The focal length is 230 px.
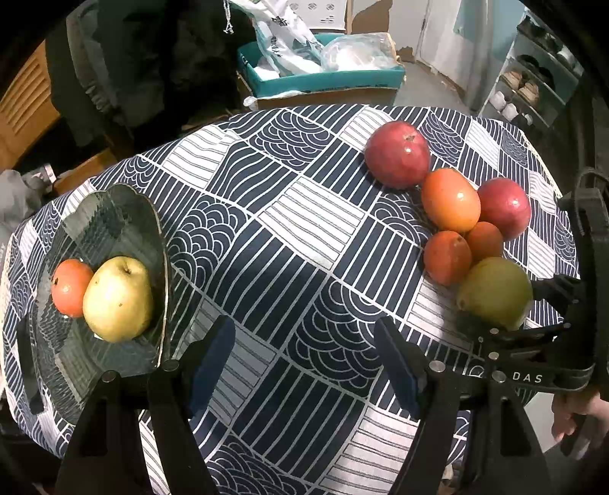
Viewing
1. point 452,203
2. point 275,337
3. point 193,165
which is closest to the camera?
point 275,337

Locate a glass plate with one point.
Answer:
(107, 221)

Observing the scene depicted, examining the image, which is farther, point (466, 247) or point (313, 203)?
point (313, 203)

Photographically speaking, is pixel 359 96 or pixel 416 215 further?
pixel 359 96

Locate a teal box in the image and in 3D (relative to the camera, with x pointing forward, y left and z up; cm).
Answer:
(324, 76), at (35.2, -4.1, 34.7)

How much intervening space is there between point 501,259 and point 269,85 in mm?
437

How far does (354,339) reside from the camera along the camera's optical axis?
0.163 meters

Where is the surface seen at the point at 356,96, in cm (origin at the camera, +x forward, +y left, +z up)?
(42.1, -11.9, 35.5)

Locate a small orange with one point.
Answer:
(69,288)

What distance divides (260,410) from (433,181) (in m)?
0.228

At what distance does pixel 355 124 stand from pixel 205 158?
0.572 ft

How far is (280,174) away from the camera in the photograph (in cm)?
21.3

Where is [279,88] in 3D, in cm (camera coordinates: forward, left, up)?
(35.2, 4.3, 31.3)

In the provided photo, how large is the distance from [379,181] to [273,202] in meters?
0.112

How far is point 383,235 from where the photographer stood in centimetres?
20.4

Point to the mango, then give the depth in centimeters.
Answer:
(495,293), 13.1 centimeters

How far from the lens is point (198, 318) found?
16.2 centimetres

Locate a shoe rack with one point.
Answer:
(533, 88)

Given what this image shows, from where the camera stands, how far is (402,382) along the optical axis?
2.90 inches

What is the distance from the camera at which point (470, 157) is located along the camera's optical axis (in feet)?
0.834

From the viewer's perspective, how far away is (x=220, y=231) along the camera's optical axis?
0.180 meters

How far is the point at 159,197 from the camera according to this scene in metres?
0.209

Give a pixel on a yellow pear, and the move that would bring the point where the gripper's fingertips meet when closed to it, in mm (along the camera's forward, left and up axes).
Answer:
(118,301), offset (-9, 127, 4)
